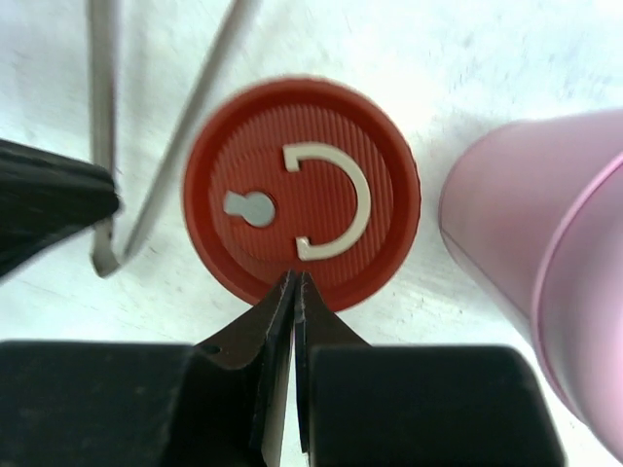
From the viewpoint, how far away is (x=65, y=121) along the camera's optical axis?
0.828ft

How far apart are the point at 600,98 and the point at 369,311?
0.184 m

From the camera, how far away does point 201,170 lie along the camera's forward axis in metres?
0.185

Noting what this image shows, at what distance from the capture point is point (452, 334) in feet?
0.839

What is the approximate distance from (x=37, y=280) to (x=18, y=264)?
197 millimetres

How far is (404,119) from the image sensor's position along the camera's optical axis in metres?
0.227

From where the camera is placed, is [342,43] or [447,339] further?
[447,339]

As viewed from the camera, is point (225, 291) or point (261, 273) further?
point (225, 291)

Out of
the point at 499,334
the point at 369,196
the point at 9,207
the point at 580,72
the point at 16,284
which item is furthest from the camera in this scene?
the point at 16,284

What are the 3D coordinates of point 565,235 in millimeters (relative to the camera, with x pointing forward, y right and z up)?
(94, 63, 1)

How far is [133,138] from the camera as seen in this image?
0.250m

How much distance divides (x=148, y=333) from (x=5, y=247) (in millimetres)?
181

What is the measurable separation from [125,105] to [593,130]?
0.823ft

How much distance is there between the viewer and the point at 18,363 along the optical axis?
34 mm

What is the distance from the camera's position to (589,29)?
0.674 ft

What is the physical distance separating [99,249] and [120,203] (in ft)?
0.478

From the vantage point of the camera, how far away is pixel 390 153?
17.1cm

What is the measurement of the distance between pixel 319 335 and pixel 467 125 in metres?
0.187

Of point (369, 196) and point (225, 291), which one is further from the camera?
point (225, 291)

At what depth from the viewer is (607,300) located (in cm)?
8.2

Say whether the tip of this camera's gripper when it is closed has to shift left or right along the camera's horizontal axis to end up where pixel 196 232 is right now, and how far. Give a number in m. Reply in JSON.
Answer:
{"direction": "left", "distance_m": 0.051}

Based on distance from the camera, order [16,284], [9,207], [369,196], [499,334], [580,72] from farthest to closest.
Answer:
[16,284] → [499,334] → [580,72] → [369,196] → [9,207]

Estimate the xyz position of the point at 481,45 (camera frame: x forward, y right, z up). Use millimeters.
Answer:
(213, 96, 110)

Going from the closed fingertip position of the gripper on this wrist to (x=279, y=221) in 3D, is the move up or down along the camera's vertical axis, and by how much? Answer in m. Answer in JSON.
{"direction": "up", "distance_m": 0.025}

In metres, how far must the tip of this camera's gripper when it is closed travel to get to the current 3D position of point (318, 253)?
0.038

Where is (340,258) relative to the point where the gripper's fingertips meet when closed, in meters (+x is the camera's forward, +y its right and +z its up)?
(0.037, 0.020, 0.007)

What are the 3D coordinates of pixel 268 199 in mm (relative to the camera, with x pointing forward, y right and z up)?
(181, -21, 19)
